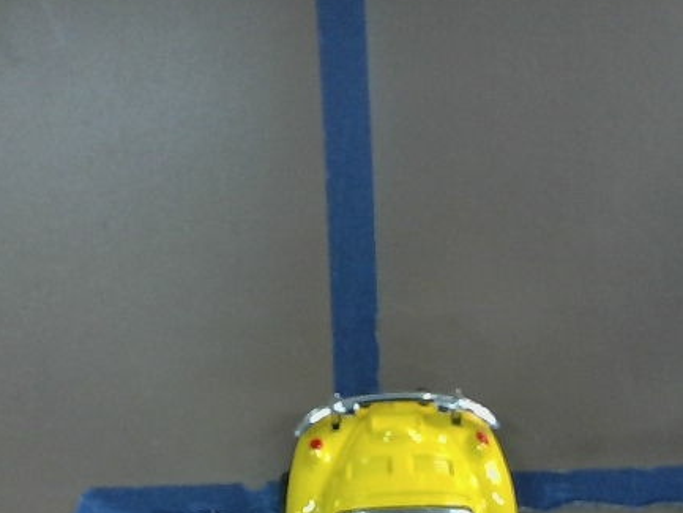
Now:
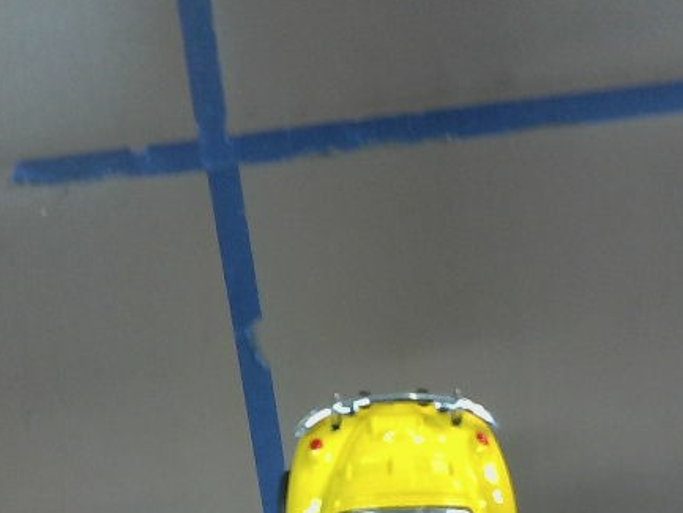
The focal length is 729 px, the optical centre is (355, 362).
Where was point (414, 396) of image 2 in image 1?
moved
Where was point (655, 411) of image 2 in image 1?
out of view
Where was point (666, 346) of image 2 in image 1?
out of view
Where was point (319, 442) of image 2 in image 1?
moved
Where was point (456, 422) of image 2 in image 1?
moved
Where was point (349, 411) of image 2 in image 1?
moved
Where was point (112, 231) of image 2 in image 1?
out of view
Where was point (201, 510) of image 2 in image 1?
out of view
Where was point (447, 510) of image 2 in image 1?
moved
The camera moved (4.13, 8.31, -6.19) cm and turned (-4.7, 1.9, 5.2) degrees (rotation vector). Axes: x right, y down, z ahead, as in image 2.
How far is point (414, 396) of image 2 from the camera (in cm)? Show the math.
Same point in image 1: it moved, so can't triangulate
Estimated depth ≈ 15.8 cm
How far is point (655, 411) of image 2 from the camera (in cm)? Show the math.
Same point in image 1: out of view, so can't triangulate
Estimated depth ≈ 25.1 cm
